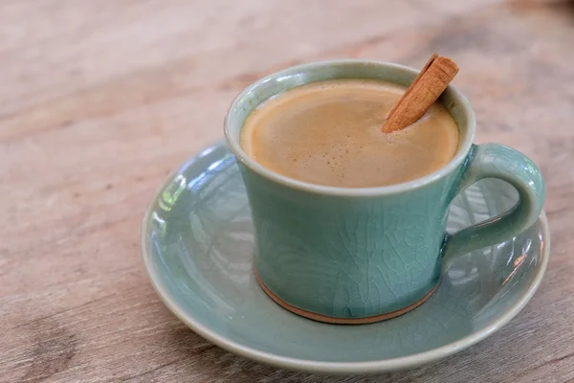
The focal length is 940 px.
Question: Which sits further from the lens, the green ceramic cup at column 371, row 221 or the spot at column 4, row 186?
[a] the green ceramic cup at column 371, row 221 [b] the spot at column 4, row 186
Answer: [b]

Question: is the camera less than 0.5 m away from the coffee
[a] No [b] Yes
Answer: [b]

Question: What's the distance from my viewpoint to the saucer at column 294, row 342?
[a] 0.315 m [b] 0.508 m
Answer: [a]

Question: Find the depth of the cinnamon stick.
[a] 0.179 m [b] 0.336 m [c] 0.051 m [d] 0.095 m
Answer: [b]

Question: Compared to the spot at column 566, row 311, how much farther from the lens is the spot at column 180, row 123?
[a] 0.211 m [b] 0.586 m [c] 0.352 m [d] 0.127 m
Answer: [d]

